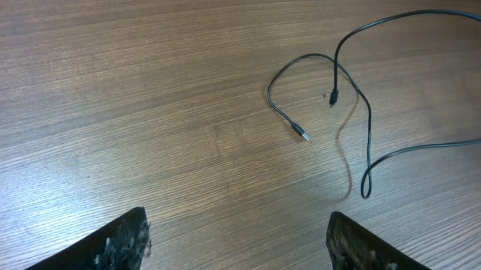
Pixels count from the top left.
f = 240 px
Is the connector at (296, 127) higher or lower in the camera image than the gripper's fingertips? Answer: higher
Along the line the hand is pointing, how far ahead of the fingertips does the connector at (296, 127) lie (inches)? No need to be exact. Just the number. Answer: 10
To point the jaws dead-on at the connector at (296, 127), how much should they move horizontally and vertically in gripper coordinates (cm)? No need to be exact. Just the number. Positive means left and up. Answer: [-8, -7]
